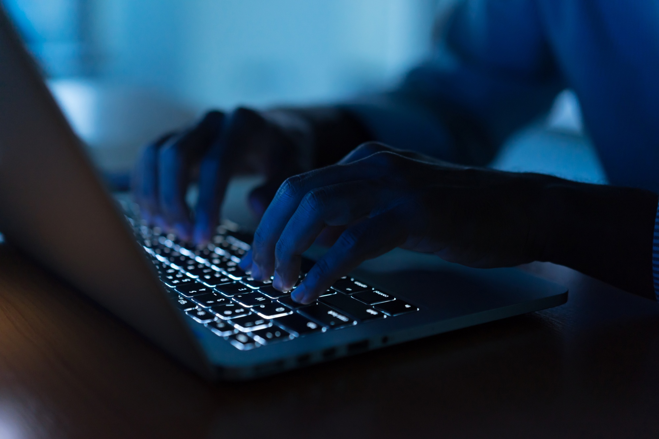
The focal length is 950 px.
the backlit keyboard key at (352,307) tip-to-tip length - 37 mm
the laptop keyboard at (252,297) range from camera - 556 mm
